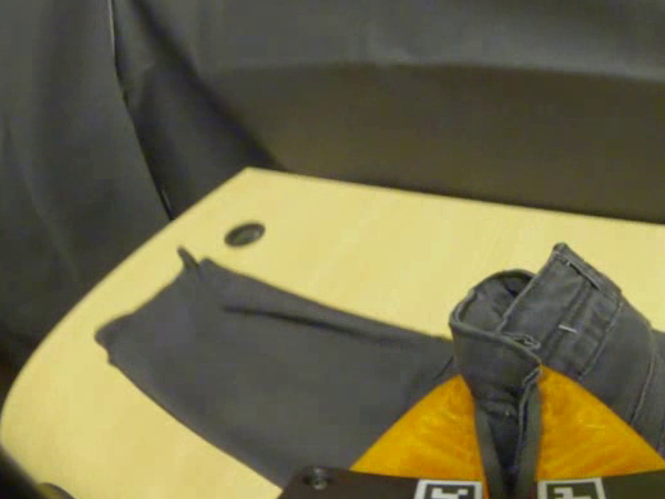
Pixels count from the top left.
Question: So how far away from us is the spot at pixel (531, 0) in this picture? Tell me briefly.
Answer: The spot at pixel (531, 0) sits 288 mm from the camera.

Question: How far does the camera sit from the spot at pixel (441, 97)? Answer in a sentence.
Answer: The picture puts the spot at pixel (441, 97) at a depth of 412 mm.

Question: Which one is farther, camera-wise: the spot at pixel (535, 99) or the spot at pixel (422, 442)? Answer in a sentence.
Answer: Out of the spot at pixel (535, 99) and the spot at pixel (422, 442), the one further from the camera is the spot at pixel (535, 99).

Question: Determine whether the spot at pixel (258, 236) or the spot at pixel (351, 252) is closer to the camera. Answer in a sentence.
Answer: The spot at pixel (258, 236) and the spot at pixel (351, 252) differ in depth, and the closer of them is the spot at pixel (351, 252).

